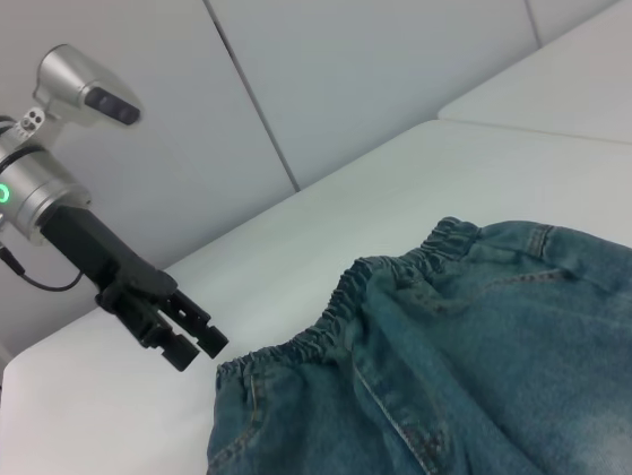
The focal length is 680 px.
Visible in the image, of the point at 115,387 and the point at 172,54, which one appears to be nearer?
the point at 115,387

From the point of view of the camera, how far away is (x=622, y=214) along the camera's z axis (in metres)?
0.493

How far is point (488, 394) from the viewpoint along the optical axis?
0.367 metres

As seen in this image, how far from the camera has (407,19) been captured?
0.823m

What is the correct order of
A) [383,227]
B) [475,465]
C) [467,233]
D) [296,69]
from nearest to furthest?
[475,465] → [467,233] → [383,227] → [296,69]

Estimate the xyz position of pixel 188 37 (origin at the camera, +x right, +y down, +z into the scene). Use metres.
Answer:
(-0.139, -0.216, 0.745)

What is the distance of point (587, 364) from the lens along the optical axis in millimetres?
359

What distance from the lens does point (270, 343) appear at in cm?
54.8

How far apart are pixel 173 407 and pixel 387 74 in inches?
19.52

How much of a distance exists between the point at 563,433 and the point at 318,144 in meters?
0.569

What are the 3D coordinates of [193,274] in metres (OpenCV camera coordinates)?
(-0.136, 0.041, 0.759)

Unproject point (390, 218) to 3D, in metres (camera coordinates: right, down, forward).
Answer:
(0.072, -0.018, 0.661)

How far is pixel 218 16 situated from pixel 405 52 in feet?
0.762

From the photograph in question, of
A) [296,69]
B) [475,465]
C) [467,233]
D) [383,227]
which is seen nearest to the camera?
[475,465]

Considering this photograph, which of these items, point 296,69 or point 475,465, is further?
point 296,69

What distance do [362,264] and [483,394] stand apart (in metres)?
0.160

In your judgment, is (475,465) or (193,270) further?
(193,270)

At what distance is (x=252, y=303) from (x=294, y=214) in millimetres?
183

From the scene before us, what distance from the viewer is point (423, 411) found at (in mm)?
375

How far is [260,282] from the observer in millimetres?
663

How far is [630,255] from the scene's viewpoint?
419 millimetres

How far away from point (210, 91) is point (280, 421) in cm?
45.9

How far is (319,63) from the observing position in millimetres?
807
